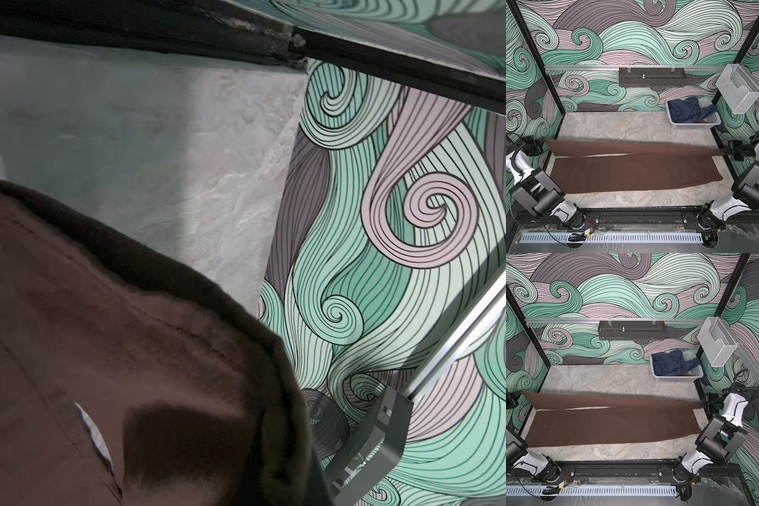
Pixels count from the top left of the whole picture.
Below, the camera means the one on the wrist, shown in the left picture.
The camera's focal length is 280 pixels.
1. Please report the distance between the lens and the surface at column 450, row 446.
56.5 centimeters.
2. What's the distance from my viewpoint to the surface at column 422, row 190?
Approximately 43.1 centimeters.
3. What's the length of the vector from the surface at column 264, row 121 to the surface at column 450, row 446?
Looks like 71.4 centimeters.
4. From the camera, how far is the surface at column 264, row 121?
Looks like 39.5 centimeters.
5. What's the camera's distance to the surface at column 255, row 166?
Looks like 42.8 centimeters.
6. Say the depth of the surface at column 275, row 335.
Estimated at 9.9 centimeters.
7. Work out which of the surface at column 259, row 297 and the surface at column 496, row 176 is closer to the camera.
The surface at column 496, row 176 is closer.
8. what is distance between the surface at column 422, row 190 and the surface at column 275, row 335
I get 44.0 centimeters.
